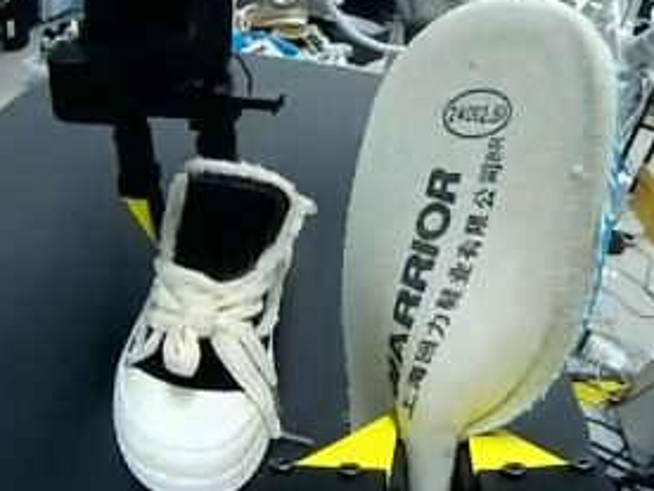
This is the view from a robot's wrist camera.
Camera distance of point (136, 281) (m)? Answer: 0.375 m
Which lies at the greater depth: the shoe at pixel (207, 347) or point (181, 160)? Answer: point (181, 160)
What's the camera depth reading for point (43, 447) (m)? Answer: 0.255 m
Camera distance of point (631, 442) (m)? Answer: 0.958 m
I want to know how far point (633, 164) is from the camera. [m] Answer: 2.217 m
